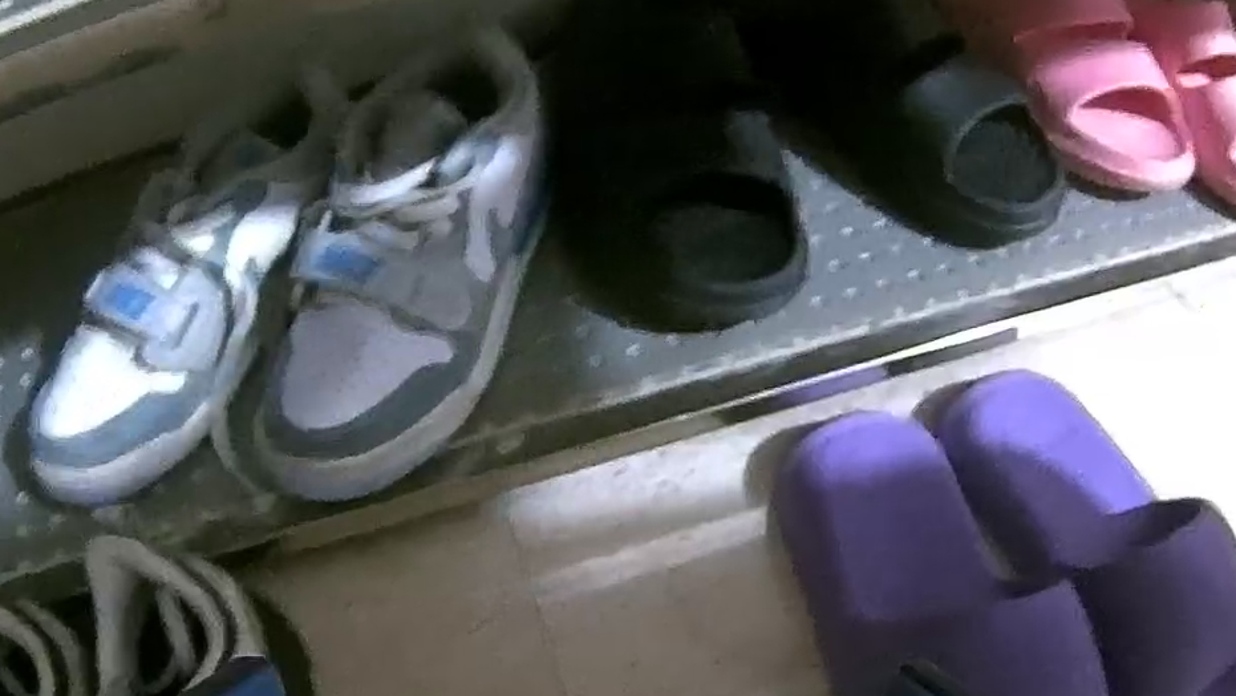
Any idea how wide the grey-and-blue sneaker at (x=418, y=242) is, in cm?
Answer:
10 cm.
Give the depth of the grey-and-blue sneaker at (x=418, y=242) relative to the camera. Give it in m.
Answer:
0.42 m.
